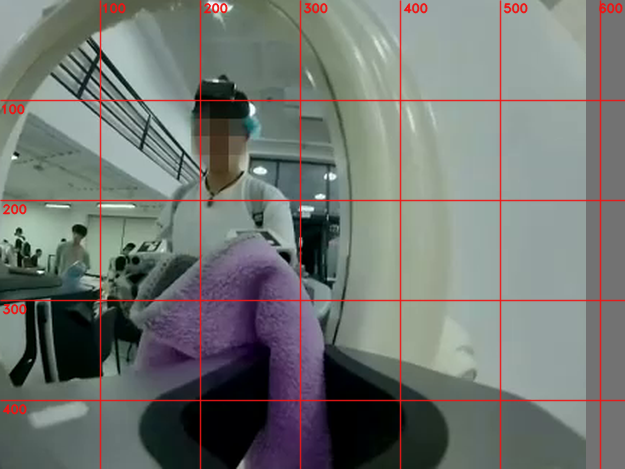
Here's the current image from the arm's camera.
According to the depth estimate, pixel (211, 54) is 3338 mm from the camera.
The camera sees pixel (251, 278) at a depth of 103 mm.
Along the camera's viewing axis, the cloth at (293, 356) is 88 mm out.
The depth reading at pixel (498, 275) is 105 mm.
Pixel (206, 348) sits 92 mm from the camera.
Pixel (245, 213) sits 617 mm from the camera.
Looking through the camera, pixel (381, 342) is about 103 mm away.
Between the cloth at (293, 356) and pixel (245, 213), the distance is 558 mm.
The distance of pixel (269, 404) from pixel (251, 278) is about 60 mm.
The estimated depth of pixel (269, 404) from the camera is 83 mm.
